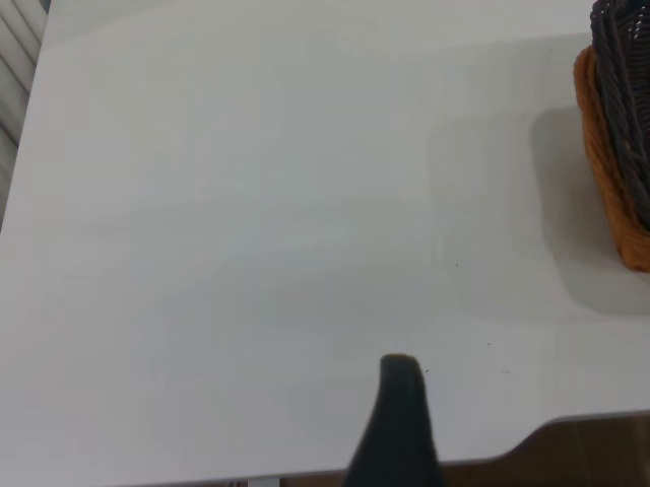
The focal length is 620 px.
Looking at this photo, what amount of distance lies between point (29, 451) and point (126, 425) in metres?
0.072

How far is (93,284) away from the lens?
524mm

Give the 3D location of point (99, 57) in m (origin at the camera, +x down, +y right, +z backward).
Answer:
(-0.201, -0.241, -0.649)

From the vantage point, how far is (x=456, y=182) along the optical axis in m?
0.544

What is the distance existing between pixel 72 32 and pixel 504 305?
1.725ft

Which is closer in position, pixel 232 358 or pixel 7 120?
pixel 232 358

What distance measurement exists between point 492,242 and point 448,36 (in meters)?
0.243

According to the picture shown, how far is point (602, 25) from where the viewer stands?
455 mm

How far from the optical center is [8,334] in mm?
508

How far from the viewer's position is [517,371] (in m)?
0.458

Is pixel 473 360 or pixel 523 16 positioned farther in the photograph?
pixel 523 16

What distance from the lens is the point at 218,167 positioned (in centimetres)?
57.3

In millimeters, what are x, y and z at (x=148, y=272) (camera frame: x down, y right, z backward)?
(18, -154, -526)

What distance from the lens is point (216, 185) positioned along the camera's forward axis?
0.564 m

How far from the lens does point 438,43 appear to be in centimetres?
62.8

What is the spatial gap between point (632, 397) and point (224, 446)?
292 mm

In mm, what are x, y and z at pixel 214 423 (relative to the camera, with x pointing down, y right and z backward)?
(127, -86, -459)

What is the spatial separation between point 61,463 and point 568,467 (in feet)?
3.010

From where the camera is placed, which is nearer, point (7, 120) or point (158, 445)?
point (158, 445)

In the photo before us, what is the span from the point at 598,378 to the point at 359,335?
17.6 centimetres

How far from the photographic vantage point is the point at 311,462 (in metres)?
0.438
